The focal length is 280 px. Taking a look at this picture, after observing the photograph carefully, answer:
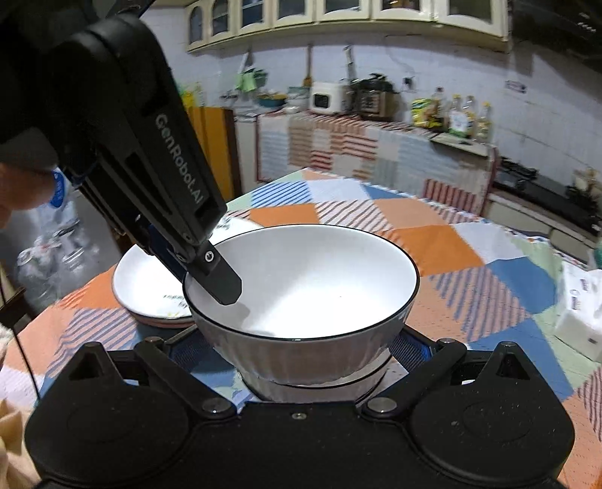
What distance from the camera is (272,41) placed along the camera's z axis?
1623 millimetres

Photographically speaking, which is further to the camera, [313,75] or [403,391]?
[313,75]

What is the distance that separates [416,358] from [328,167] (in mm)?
1464

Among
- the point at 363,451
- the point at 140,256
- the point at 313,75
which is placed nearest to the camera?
the point at 363,451

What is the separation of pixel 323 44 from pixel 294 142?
780 mm

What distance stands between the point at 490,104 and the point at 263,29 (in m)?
1.455

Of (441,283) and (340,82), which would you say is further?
(340,82)

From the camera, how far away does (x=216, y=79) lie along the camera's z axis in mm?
2094

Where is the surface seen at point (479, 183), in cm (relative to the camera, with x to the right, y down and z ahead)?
(78.7, -34.0, 99.7)

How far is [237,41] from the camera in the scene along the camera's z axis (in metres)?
1.655

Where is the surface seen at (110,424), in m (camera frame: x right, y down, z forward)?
(-0.038, 0.033, 0.041)

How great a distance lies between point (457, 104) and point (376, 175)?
0.663m

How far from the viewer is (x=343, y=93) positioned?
140.8 centimetres

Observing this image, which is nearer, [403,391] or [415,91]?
[403,391]

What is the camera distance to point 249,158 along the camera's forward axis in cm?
176.5

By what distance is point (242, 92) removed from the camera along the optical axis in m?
2.003

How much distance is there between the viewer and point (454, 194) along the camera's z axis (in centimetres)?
109.8

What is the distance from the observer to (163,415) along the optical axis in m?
0.048

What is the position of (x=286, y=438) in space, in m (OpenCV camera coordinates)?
(-0.002, 0.035, 0.048)

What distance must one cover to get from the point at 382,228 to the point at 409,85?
138.2cm

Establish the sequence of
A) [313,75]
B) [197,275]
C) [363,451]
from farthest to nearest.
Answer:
[313,75] → [197,275] → [363,451]

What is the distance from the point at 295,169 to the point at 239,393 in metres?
1.513

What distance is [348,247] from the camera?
0.513ft
